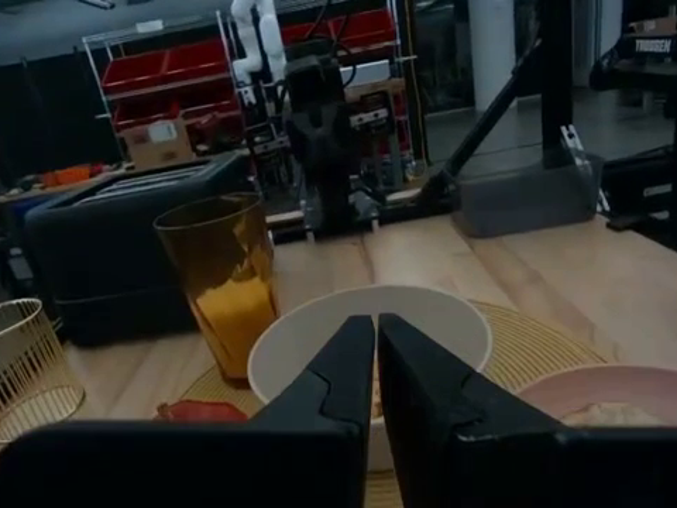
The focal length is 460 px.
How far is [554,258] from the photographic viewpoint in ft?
1.744

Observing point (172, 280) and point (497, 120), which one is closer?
point (172, 280)

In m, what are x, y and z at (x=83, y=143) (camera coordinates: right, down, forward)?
(-2.136, -0.928, 3.819)

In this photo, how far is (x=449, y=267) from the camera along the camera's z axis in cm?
56.2

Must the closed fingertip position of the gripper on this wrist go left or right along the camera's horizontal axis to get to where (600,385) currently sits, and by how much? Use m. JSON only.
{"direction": "right", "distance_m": 0.165}

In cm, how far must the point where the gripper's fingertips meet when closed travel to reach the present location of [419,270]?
46.8

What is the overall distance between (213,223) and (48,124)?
4.194m

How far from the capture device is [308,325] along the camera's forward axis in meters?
0.383

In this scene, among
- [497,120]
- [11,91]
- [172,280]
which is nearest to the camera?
[172,280]

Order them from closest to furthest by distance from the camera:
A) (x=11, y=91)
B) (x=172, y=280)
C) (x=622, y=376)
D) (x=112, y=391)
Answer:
(x=622, y=376), (x=112, y=391), (x=172, y=280), (x=11, y=91)

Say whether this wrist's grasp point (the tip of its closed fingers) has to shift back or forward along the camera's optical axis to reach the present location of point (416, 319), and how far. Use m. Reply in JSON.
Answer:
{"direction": "forward", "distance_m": 0.273}

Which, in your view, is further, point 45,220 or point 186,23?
point 186,23

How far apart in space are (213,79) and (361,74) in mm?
1830

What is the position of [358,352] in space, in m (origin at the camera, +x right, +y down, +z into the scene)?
(0.004, 0.018, 0.082)

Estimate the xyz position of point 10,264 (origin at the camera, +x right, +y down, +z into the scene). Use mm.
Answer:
(-1855, 60, 2564)

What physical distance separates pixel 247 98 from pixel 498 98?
6.794ft

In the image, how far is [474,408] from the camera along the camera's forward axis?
0.204 ft

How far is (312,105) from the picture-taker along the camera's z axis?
57.4 cm

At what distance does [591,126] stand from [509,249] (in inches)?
212.86

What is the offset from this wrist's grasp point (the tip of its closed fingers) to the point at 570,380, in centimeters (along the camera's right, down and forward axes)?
(14.5, 6.4, 19.3)

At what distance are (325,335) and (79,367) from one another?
29.1 centimetres

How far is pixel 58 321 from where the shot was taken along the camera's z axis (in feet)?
1.843

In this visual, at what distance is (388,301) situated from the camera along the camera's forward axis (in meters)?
0.392

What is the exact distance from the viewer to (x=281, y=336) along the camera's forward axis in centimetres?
36.4

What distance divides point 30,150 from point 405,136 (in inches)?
123.06

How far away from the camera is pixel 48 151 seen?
372.1cm

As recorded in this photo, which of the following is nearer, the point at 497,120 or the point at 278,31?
the point at 497,120
